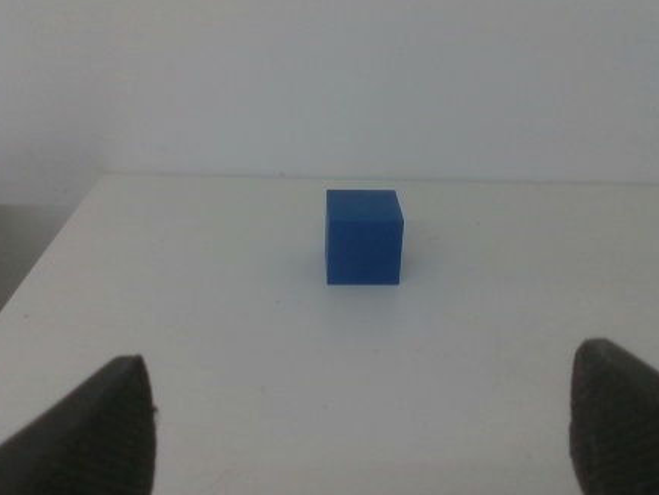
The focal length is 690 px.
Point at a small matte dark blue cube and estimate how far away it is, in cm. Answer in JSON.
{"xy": [365, 219], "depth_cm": 46.5}
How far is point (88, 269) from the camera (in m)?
0.501
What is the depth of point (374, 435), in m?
0.357
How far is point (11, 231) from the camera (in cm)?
67.2
